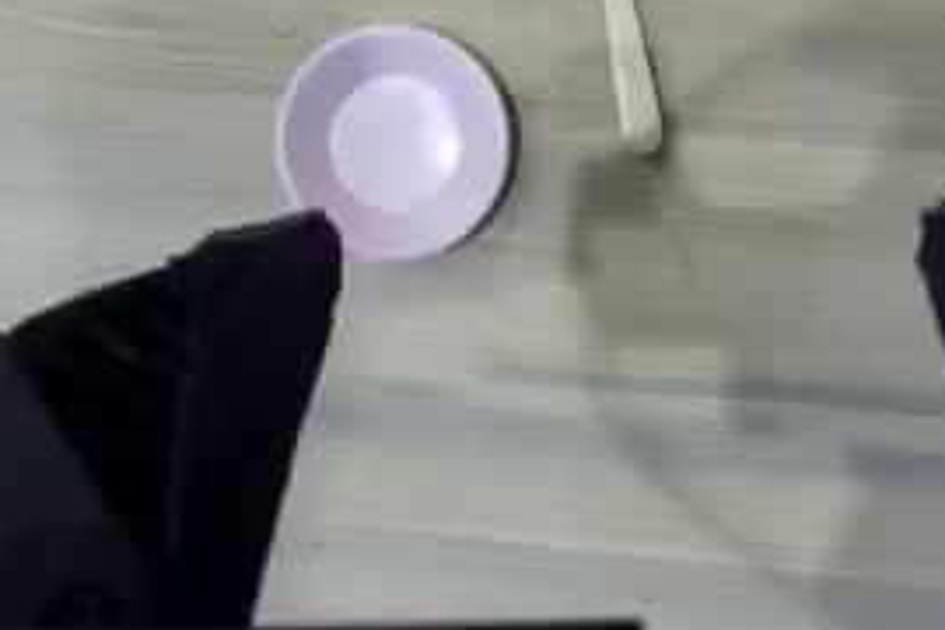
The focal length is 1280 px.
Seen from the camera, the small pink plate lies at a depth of 43 centimetres.
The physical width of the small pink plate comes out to 8 centimetres.
